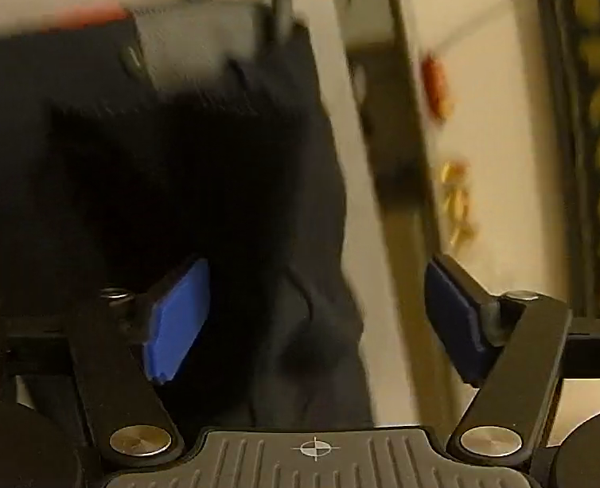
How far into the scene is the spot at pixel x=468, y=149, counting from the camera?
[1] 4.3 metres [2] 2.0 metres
[2]
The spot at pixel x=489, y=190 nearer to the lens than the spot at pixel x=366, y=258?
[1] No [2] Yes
[1]
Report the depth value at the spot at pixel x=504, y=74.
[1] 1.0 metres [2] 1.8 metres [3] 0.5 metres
[2]
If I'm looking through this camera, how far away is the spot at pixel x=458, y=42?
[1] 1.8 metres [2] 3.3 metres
[1]
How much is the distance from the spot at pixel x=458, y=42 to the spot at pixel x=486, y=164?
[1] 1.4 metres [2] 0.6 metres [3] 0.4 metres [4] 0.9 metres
[3]
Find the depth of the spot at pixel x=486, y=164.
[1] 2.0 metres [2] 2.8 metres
[1]
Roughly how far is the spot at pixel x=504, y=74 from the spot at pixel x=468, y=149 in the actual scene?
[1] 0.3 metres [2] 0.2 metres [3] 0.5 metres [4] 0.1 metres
[1]
